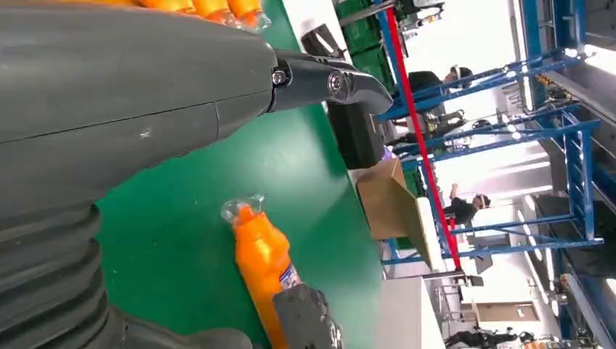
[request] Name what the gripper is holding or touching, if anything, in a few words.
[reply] an orange bottle
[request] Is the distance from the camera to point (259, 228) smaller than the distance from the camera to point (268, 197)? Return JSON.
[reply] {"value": true}
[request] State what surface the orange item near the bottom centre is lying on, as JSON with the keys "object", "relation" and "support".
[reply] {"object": "orange bottle", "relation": "on", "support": "green surface"}
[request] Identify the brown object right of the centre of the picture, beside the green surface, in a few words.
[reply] an open cardboard box
